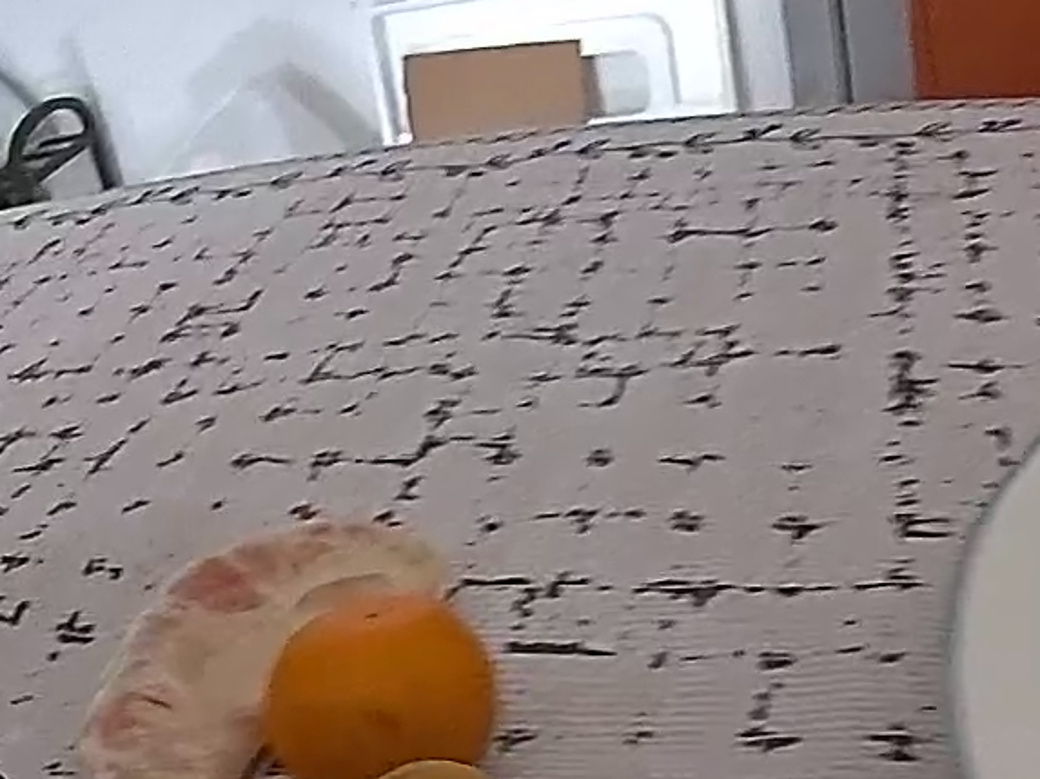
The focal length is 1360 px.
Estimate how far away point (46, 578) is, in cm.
30.7
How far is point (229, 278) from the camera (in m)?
0.452
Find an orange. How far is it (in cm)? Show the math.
Pixel: (378, 685)
Opposite edges: (265, 731), (487, 656)
Size in the image = √((487 - 265)² + (731 - 656)²) = 234 px
Physical size ≈ 3.9 cm
Distance from the camera = focal length · physical size / size in the image = 1360 · 3.9 / 234 = 22.7 cm
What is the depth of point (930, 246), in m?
0.355
